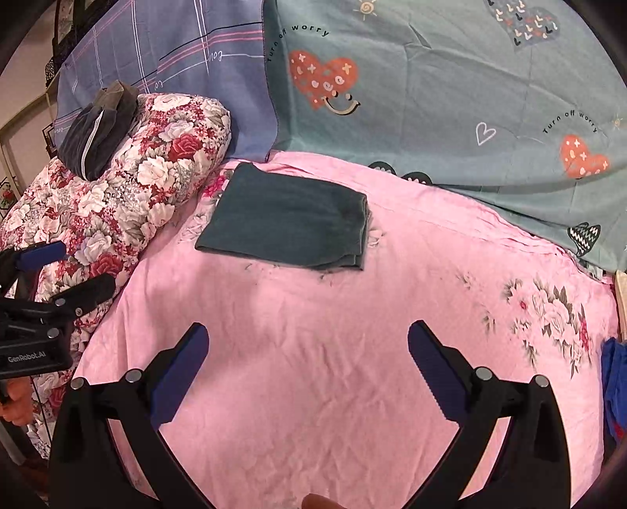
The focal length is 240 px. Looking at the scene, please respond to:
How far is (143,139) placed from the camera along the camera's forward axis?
353mm

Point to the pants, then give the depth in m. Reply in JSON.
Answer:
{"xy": [288, 223], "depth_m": 0.375}

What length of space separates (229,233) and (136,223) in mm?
170

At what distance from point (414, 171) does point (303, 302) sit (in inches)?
13.74

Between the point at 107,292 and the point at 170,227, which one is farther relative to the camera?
the point at 170,227

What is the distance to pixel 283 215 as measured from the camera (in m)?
0.384

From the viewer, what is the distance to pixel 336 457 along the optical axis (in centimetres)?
19.2

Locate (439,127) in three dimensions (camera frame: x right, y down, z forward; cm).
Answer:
(24.6, -24.6, 36.3)

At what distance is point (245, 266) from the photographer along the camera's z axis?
0.359 m

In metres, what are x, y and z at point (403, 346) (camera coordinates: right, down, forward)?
(0.120, 0.116, 0.277)

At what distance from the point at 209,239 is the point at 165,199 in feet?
0.414

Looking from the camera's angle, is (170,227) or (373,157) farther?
(373,157)

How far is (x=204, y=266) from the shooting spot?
358 millimetres

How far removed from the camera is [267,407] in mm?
232

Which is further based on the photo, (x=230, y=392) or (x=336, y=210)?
(x=336, y=210)

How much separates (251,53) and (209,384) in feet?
1.863

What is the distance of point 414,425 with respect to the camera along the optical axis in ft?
0.688

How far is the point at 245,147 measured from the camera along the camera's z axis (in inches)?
19.75
